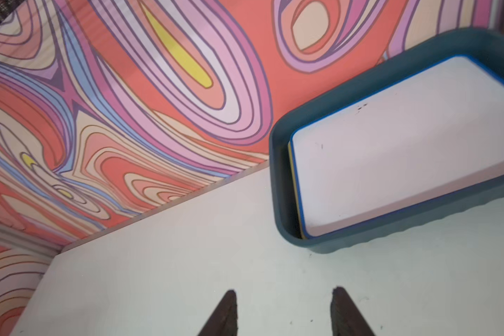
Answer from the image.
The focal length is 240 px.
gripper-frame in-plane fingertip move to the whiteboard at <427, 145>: 190 millimeters right and 32 millimeters down
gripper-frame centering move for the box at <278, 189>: 16 millimeters left and 95 millimeters down
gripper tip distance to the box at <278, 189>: 253 millimeters
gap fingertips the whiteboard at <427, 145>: 309 millimeters
